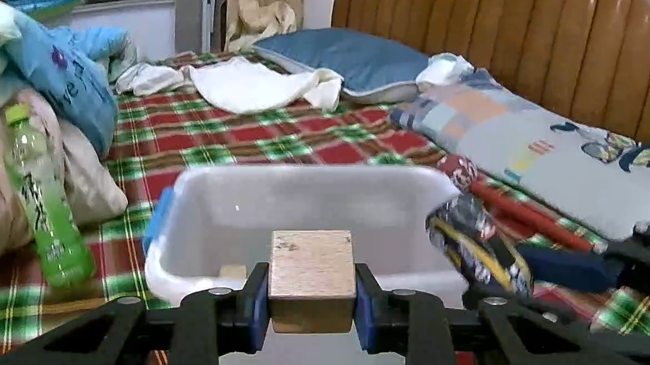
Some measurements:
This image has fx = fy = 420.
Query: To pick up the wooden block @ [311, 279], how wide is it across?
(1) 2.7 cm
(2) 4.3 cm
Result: 1
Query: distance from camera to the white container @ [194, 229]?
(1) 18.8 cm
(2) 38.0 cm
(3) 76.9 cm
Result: 2
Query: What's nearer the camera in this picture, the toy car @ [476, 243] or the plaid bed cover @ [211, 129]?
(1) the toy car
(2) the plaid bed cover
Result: 1
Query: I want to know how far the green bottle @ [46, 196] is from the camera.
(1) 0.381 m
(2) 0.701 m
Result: 1
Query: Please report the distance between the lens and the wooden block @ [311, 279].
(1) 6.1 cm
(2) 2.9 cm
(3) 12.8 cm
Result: 3
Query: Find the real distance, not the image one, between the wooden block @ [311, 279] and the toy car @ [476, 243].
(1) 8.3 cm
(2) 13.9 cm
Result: 1
